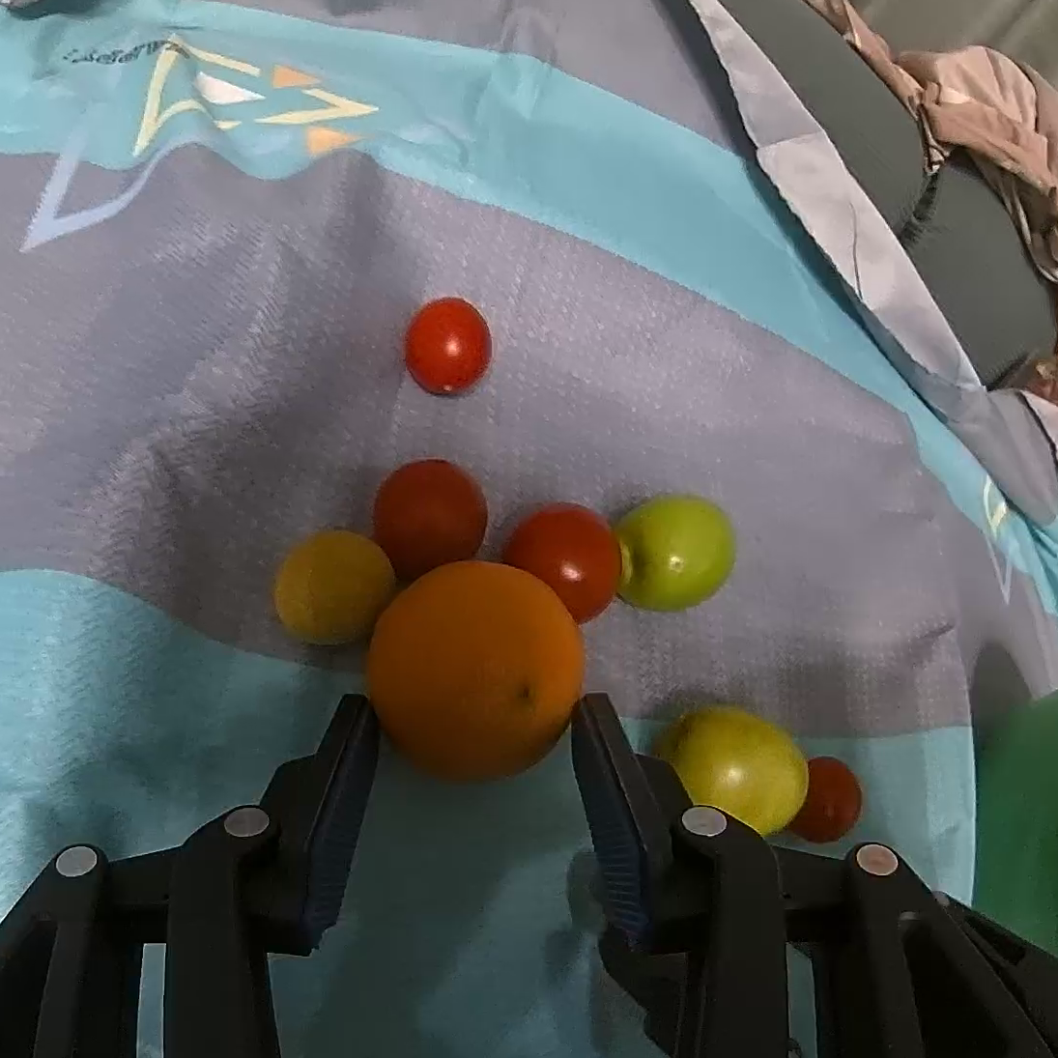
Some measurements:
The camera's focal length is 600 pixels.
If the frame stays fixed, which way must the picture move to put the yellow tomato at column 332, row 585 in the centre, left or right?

right

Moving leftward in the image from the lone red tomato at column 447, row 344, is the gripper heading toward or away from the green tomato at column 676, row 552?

away from

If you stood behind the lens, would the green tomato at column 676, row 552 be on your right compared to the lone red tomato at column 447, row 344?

yes

